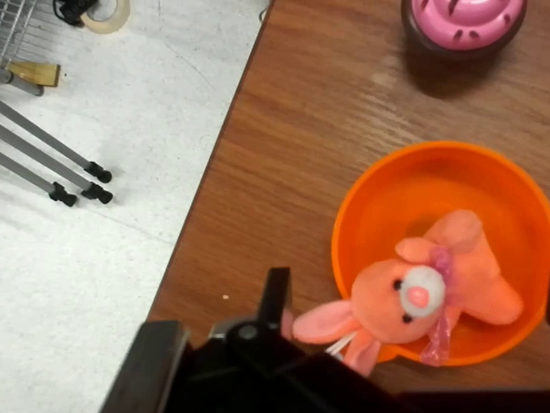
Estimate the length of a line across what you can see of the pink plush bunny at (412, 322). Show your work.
True span ~ 4.7 cm
Opposite edges: (377, 262), (437, 365)
Span in the image = sqrt((437 - 377)**2 + (365 - 262)**2) = 119 px
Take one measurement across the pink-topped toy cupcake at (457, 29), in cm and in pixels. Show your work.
True span ~ 4.4 cm
Opposite edges: (406, 29), (518, 29)
Span in the image = 518 - 406 = 112 px
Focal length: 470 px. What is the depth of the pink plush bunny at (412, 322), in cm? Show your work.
Distance = focal length * true span / span in the image = 470 * 4.7 / 119 = 18.6 cm
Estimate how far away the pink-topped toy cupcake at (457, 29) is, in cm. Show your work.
Distance = focal length * true span / span in the image = 470 * 4.4 / 112 = 18.5 cm
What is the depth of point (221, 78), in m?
1.047
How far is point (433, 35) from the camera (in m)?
0.189
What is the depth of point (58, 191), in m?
1.001
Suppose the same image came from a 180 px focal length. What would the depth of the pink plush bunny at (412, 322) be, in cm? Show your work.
Distance = focal length * true span / span in the image = 180 * 4.7 / 119 = 7.1 cm
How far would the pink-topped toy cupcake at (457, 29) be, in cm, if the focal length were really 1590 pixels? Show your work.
Distance = focal length * true span / span in the image = 1590 * 4.4 / 112 = 62.5 cm
